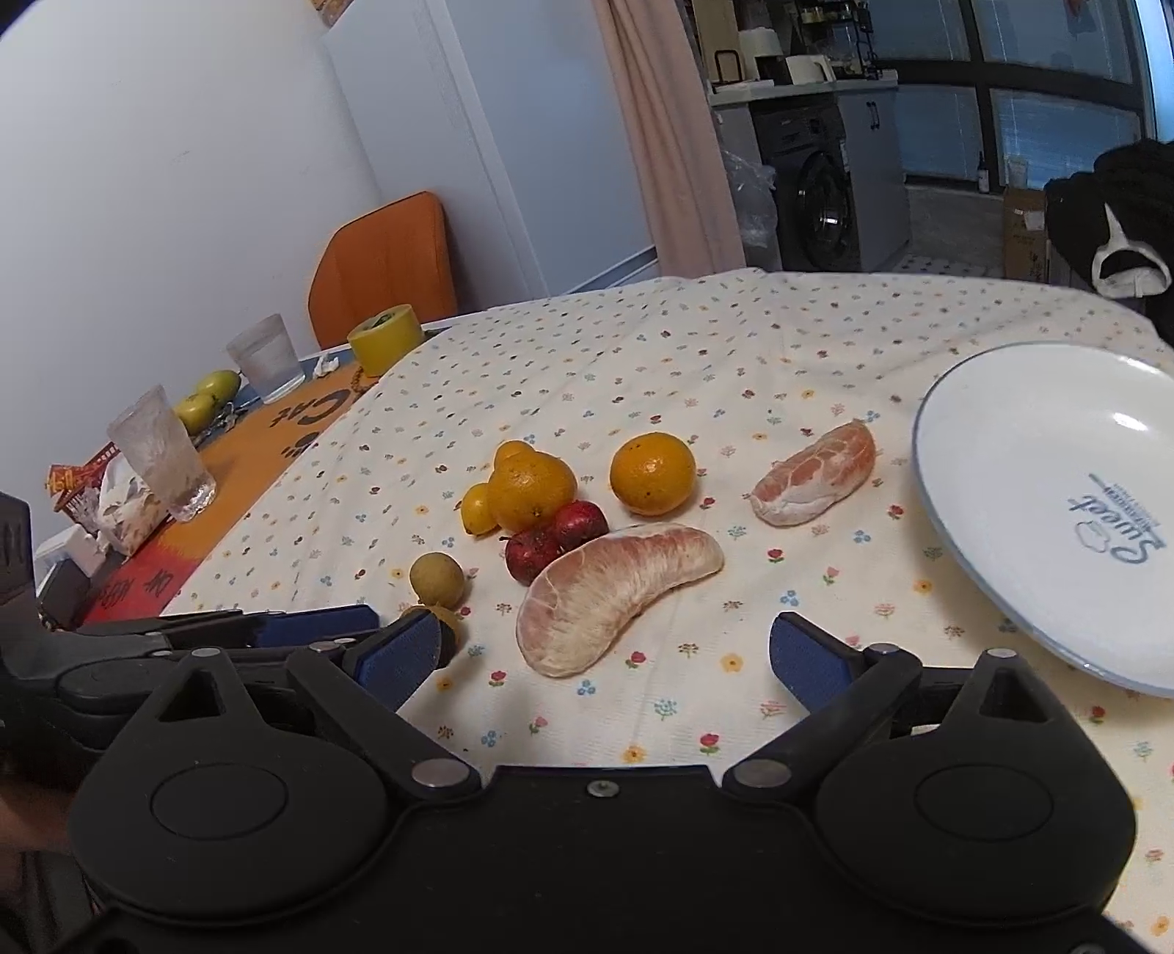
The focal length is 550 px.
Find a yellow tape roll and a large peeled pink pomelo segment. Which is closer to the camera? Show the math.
Yellow tape roll: at (393, 332), depth ~ 53.4 cm
Large peeled pink pomelo segment: at (585, 597), depth ~ 21.4 cm
Depths: 21.4 < 53.4
Answer: large peeled pink pomelo segment
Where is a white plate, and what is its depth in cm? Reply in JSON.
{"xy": [1041, 448], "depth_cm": 20.4}
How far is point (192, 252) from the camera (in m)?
0.925
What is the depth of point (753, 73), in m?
1.469
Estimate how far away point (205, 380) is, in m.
0.700
